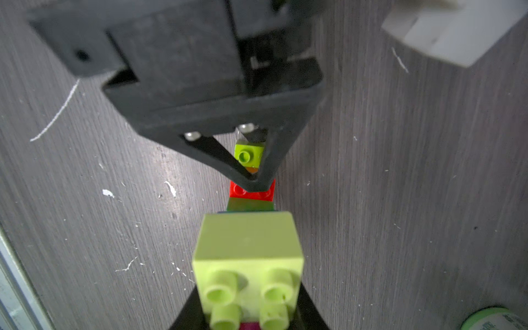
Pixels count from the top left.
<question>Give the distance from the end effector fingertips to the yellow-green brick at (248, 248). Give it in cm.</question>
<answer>4.3cm</answer>
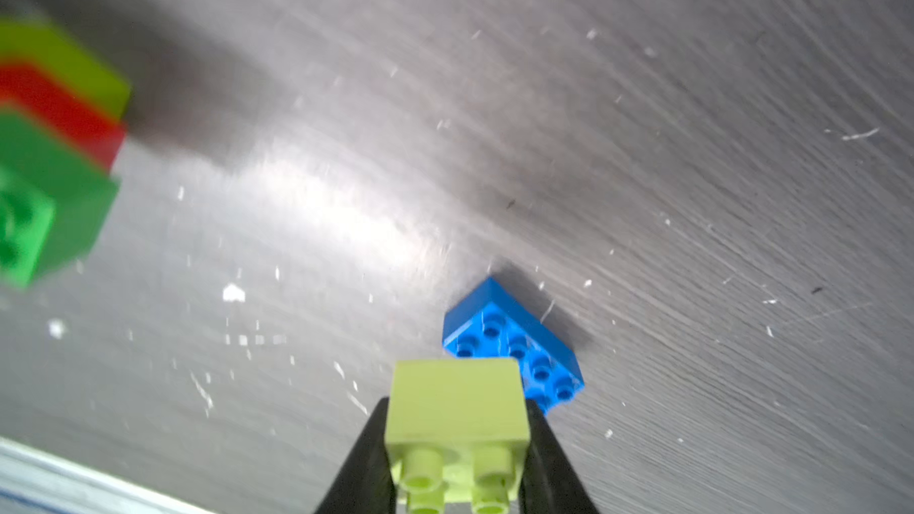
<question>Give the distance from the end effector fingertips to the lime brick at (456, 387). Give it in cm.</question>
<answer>1.5cm</answer>
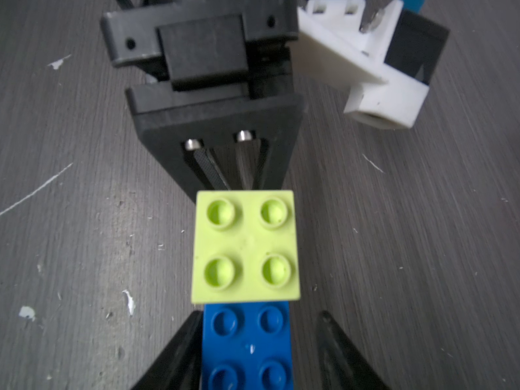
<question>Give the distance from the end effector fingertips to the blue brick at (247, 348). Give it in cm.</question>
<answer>2.3cm</answer>
